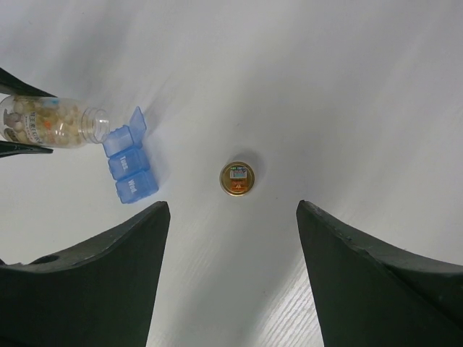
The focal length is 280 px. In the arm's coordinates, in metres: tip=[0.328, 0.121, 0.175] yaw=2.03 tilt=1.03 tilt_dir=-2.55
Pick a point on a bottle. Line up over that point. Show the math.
Bottle: at (48, 122)
Spot straight below the gripper: (265, 209)
Gap right in the image ~ -0.195 m
Gap up in the image ~ 0.082 m
Image right, in the arm's axes = (cos(yaw), sin(yaw)) = (cos(2.03), sin(2.03)) = (-0.443, 0.896)
Image up, in the arm's axes = (-sin(yaw), cos(yaw)) = (-0.896, -0.443)
Move = gap right * image right + gap up * image up = -0.195 * (-0.443, 0.896) + 0.082 * (-0.896, -0.443) = (0.013, -0.211) m
New position = tip + move = (0.328, 0.121) + (0.013, -0.211) = (0.341, -0.090) m
Length of the move = sqrt(0.013**2 + (-0.211)**2) = 0.211 m
Already lined up (within 0.02 m)? 0.211 >= 0.02, so no
